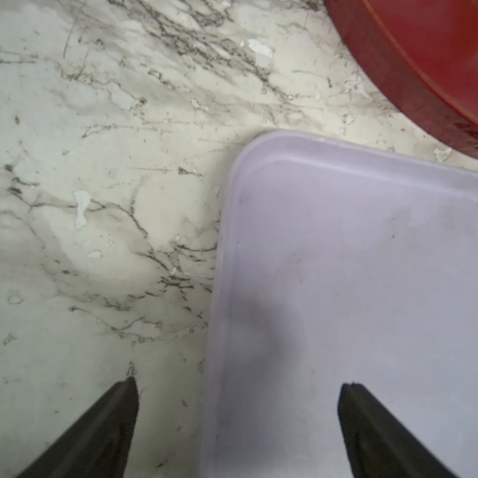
* **claw alignment to the purple tray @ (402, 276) (meters):** right by 0.088 and up by 0.009
* **axial distance tip to the purple tray (meters):** 0.058
